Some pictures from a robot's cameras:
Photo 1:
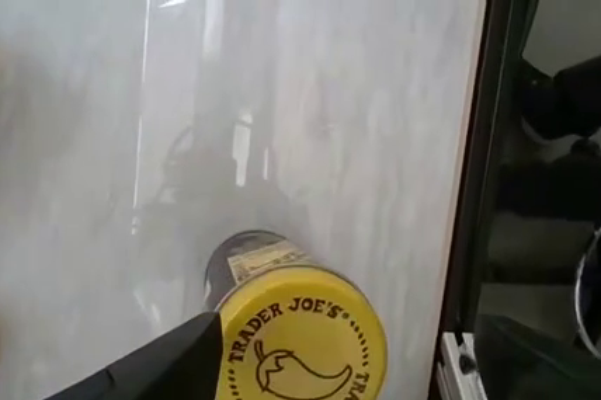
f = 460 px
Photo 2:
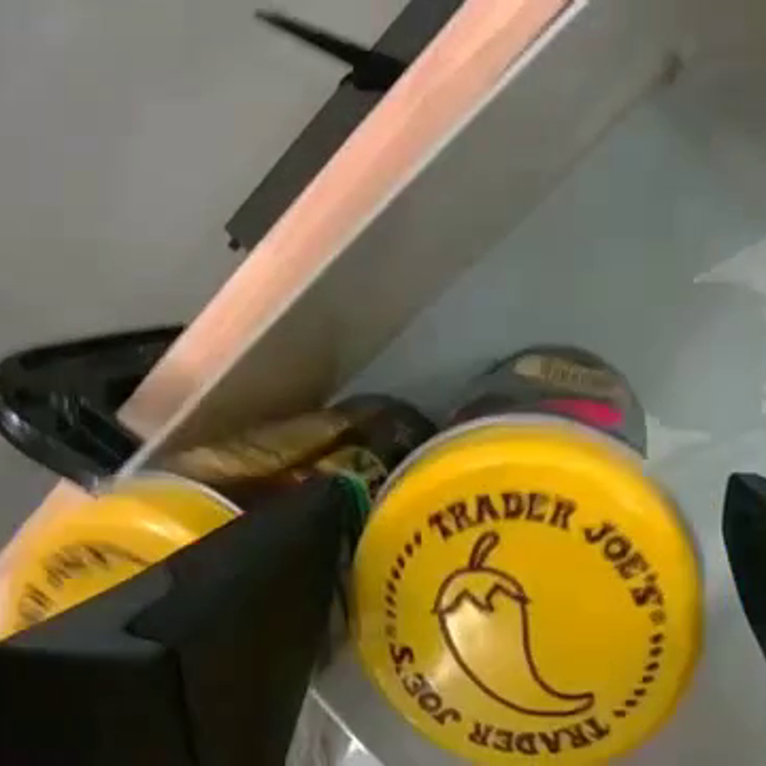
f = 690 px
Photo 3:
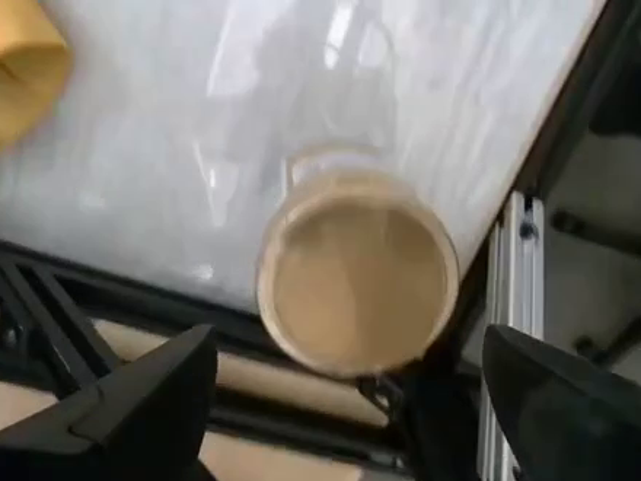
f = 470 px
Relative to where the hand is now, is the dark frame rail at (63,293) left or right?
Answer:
Left
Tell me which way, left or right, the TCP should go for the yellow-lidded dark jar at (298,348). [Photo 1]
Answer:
Left
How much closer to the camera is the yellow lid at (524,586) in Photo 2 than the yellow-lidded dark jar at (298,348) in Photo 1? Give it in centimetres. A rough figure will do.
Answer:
4 centimetres
